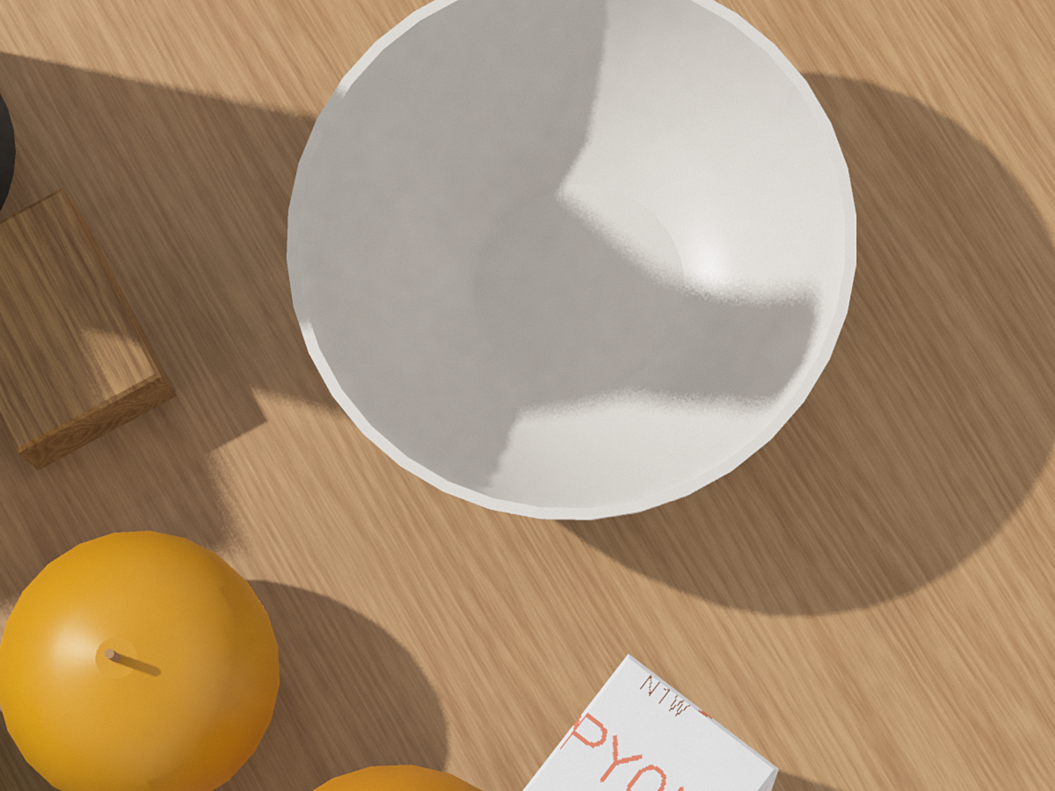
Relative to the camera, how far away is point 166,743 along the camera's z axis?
0.85 meters

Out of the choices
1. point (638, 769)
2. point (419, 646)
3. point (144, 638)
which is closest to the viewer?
point (638, 769)

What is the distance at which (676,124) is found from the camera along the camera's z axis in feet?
3.03

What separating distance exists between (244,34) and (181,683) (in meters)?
0.21

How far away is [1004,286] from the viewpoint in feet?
3.04

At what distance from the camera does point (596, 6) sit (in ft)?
2.95

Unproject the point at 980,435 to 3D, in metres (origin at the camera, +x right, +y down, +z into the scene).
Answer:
(0.127, 0.011, 0.918)

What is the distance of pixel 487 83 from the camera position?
91.9cm

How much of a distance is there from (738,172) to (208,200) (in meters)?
0.15

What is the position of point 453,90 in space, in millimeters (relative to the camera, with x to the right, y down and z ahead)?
(-21, -86, 915)

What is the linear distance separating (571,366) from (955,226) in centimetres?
11.6

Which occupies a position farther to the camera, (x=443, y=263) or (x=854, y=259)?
(x=443, y=263)

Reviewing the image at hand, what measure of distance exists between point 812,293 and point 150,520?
198 mm

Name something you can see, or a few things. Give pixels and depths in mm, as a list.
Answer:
- block [67, 337]: 905 mm

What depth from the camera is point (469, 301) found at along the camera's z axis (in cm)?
92.9

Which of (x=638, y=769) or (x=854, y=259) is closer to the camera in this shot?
(x=638, y=769)

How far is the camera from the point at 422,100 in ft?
2.99

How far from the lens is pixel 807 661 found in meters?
0.91
